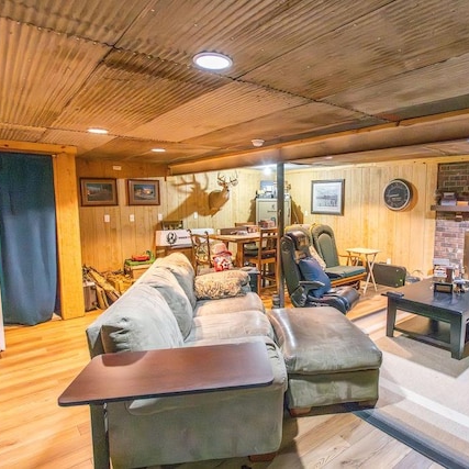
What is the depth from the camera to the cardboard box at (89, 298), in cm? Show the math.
Edge pixels: (88, 281), (91, 310)
True size across the line of sight ≈ 39.0 cm
Size in pixels = √((91 − 88)² + (310 − 281)²) = 29 px
Focal length ≈ 350 px
Distance from the camera = focal length × true size / size in pixels = 350 × 39.0 / 29 = 470.7 cm
